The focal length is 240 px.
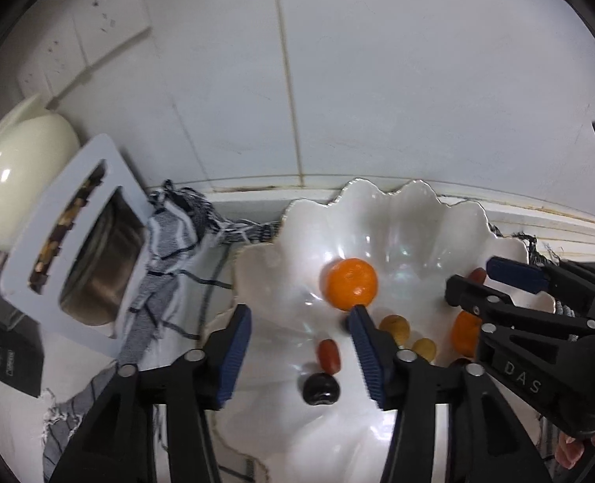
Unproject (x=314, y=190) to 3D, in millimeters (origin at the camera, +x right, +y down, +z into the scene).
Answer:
(18, -54, 251)

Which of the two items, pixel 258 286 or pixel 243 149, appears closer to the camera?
pixel 258 286

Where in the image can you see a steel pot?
(91, 253)

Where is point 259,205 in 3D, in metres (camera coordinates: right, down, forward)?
(-0.042, -0.040, 0.259)

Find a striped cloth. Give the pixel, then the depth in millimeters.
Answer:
[170,249], 233 millimeters

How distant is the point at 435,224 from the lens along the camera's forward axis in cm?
21.0

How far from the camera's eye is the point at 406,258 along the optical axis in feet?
0.72

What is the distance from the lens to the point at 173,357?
0.614 ft

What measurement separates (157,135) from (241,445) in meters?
0.28

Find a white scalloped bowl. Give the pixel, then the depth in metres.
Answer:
(303, 225), 0.201 metres

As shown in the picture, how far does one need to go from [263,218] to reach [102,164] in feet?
0.62

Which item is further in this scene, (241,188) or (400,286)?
(241,188)

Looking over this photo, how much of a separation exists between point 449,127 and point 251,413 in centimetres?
27.8

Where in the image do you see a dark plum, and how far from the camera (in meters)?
(320,389), 0.150 meters

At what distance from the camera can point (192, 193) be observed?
0.26 metres

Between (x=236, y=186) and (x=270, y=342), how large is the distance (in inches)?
6.82

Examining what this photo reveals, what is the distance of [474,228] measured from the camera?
190 millimetres

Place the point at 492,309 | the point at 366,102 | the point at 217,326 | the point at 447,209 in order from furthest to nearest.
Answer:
the point at 447,209, the point at 366,102, the point at 217,326, the point at 492,309

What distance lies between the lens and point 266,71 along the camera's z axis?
0.510 ft

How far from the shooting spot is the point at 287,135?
20.5 cm

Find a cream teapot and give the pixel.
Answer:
(20, 170)

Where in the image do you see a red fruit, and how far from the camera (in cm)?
[329,356], 17.1 cm

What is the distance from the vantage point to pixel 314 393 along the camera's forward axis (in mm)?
149
